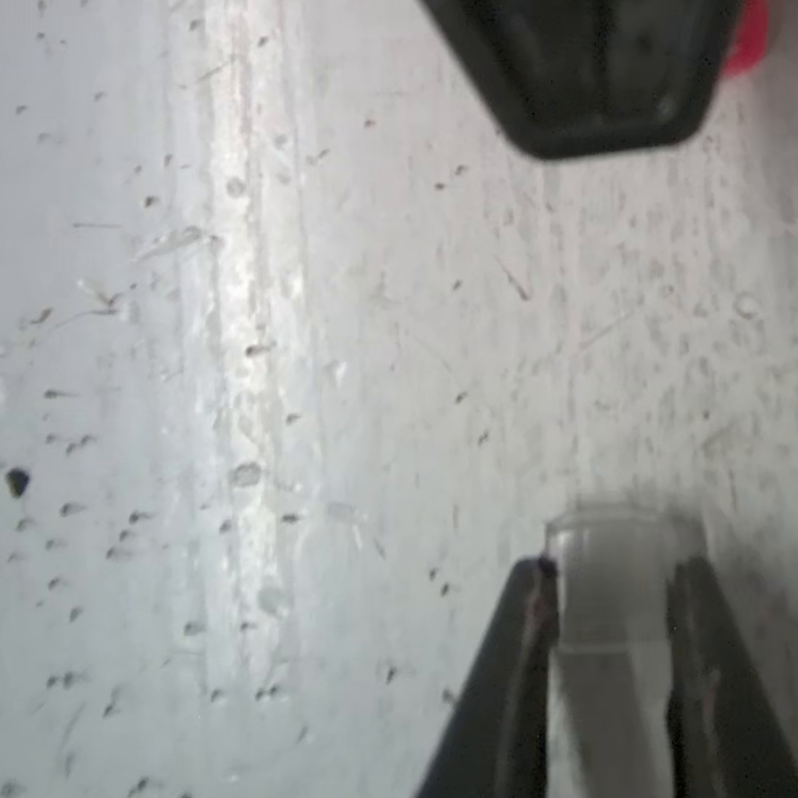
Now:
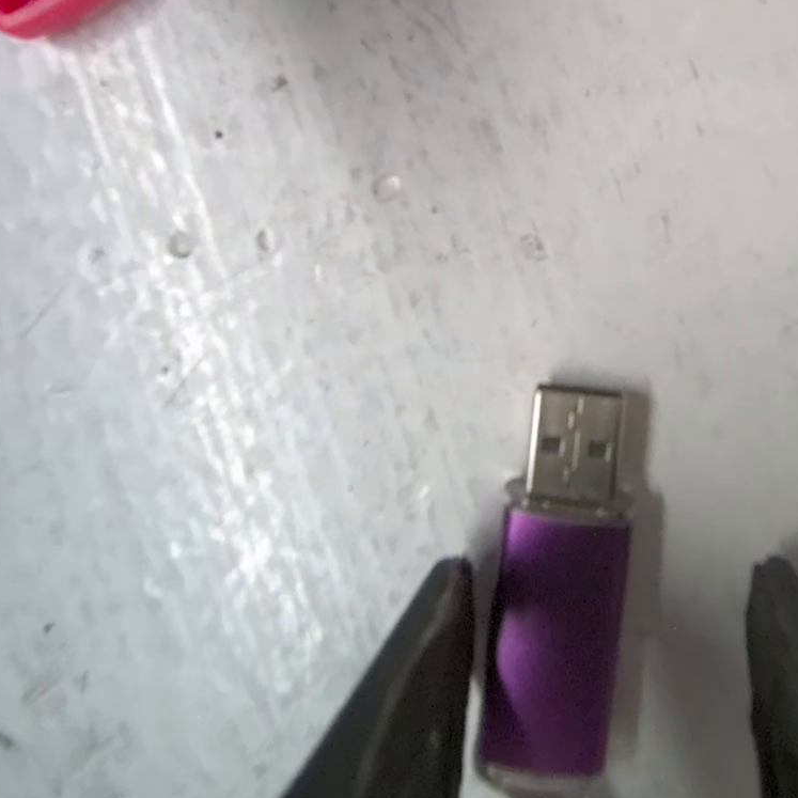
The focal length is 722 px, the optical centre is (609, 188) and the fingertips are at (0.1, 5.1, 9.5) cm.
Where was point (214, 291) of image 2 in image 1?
[766, 356]
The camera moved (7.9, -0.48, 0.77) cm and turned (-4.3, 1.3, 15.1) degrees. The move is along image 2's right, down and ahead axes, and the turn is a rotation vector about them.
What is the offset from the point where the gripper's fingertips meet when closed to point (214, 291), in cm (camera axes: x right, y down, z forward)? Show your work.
Match in image 1: (766, 356)
Lens distortion: small
Corrected for the turn = (766, 356) rotated by (4.3, -1.3, -15.1) degrees = (778, 256)
Parallax in x = 778 − 214 = 564 px
Pixels from centre = 778 − 609 = 169 px
Depth = (focal length × move right − pixels from centre × move ahead) ÷ parallax = (722 × 7.9 − 169 × 0.77) ÷ 564 = (5703.8 − 130.13) ÷ 564 = 5573.67 ÷ 564 = 9.9 cm
Right of the camera = (x − centre x) × depth ÷ focal length = (214 − 609) × 9.9 ÷ 722 = -5.4 cm
Down from the camera = (y − centre y) × depth ÷ focal length = (291 − 188) × 9.9 ÷ 722 = 1.4 cm
Offset = (right, down, depth) − fingertips = (-5.4, 1.4, 9.9) − (0.1, 5.1, 9.5) = (-5.5, -3.7, 0.4) cm
Would the fingertips close on that exact spot? no
